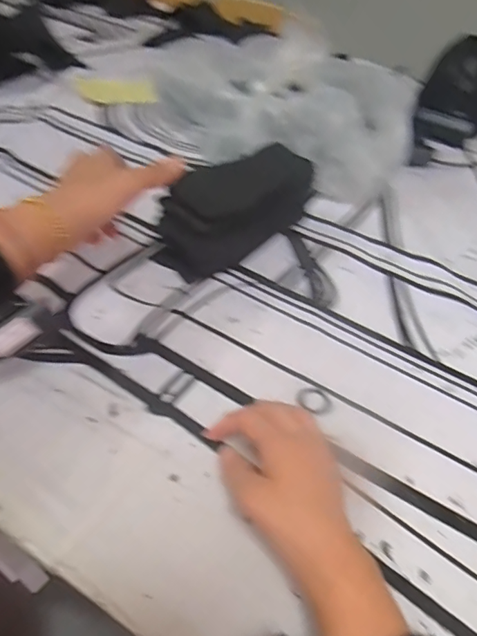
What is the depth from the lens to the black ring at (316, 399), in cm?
42.2
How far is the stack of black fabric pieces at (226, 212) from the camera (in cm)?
53.7
